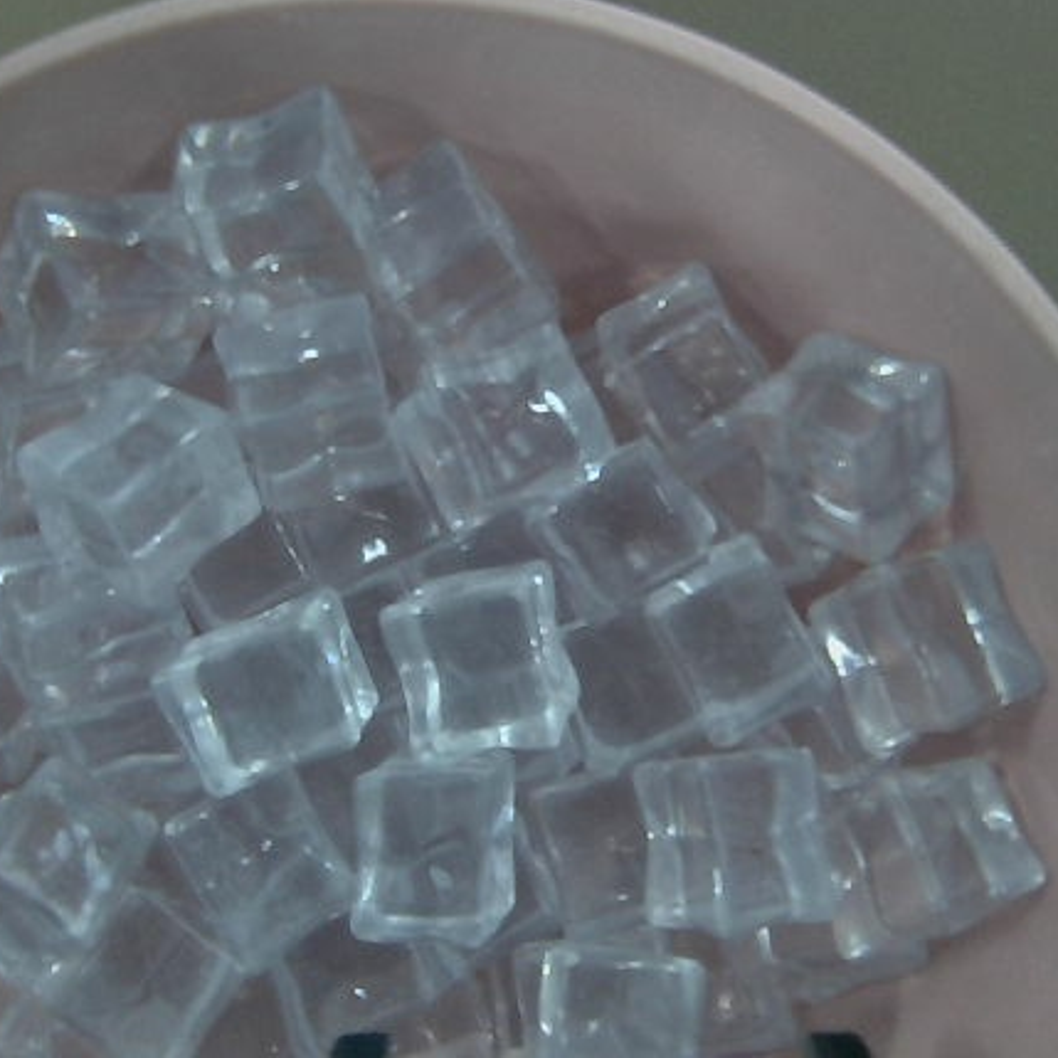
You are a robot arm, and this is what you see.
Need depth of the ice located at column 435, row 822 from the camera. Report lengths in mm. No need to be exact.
It's roughly 167 mm from the lens.

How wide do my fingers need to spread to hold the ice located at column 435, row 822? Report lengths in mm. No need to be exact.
I'd put it at 22 mm.

